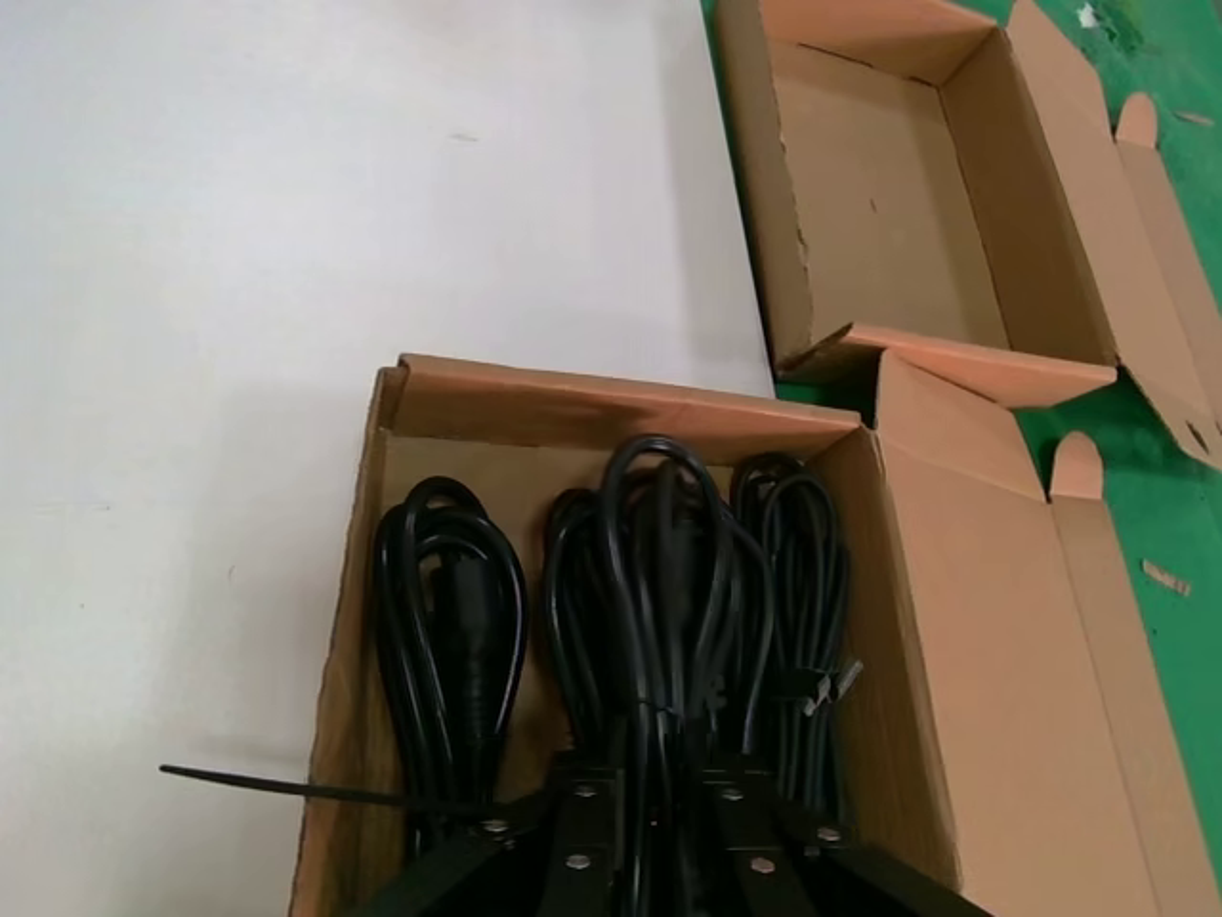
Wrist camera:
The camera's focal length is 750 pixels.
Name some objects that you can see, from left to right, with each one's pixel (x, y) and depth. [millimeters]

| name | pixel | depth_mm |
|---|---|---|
| black cable tie | [419, 805] | 220 |
| black cable tie | [812, 688] | 264 |
| open brown cardboard box | [934, 169] | 471 |
| open brown cardboard box | [1020, 757] | 309 |

